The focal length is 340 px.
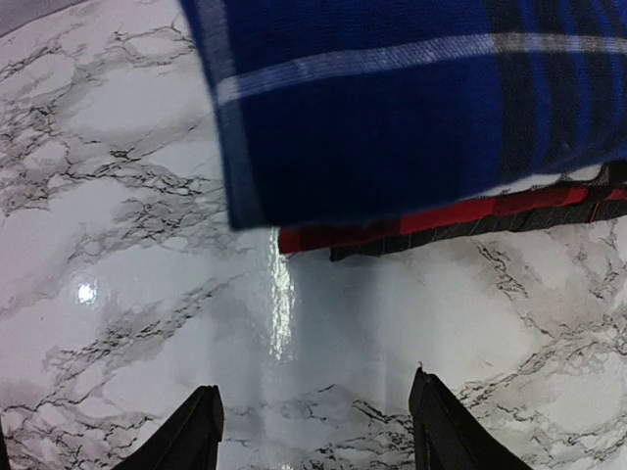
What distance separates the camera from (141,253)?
167 millimetres

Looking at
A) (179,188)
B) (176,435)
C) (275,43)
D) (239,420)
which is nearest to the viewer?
(275,43)

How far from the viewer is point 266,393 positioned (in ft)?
0.490

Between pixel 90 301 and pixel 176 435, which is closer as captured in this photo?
pixel 176 435

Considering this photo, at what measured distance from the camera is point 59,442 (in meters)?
0.137

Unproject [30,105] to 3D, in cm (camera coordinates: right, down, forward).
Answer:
(-22.2, -10.3, 19.6)

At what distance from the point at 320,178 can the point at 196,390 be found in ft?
0.477

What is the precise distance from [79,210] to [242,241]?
107 millimetres

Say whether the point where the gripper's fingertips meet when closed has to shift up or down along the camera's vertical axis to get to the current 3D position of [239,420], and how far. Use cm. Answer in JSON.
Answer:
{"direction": "down", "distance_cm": 4.0}

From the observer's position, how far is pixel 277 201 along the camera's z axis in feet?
0.149

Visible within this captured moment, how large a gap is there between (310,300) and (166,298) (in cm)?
7.3

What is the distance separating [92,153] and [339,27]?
205 mm

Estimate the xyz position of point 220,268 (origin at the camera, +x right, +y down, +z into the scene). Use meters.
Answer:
(-0.042, 0.018, 0.165)

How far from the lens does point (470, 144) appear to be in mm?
42

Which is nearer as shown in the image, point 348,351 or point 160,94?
point 348,351

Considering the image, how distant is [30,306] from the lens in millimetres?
158

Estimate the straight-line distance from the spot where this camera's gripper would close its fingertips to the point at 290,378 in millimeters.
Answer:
61

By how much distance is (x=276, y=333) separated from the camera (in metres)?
0.157

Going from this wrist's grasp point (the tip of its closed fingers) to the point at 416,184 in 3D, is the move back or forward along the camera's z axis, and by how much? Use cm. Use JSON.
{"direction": "back", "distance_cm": 4.8}

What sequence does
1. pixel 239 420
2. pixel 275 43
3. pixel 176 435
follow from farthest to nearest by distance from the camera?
pixel 239 420
pixel 176 435
pixel 275 43

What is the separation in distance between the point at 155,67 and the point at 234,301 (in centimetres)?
16.8

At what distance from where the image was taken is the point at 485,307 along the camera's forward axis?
15.9cm

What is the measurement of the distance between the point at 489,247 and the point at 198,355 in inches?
6.42

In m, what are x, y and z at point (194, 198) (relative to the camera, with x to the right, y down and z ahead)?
(-0.060, -0.018, 0.174)

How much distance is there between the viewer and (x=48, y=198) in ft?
0.575

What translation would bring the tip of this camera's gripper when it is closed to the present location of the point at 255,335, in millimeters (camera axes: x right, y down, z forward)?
(-25, -2, 63)

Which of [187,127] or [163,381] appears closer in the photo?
[163,381]
